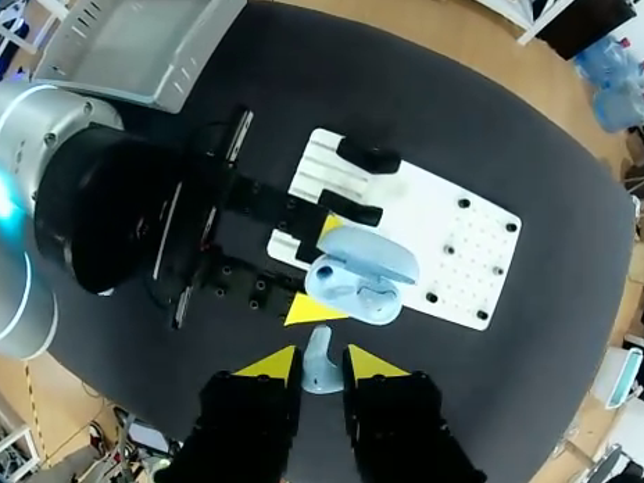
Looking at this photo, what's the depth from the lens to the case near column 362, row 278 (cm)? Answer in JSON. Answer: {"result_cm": 13.8}
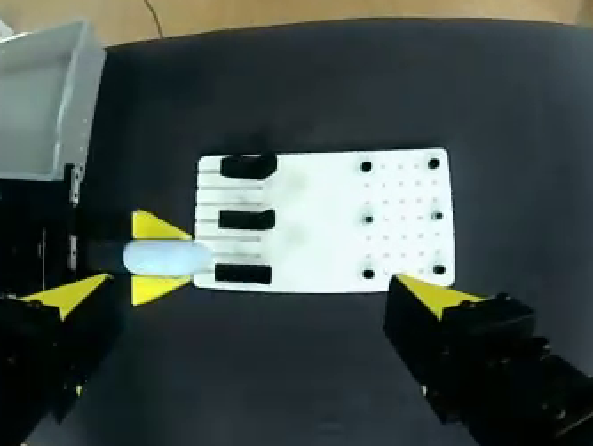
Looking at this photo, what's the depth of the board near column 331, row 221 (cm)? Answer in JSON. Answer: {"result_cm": 41.7}
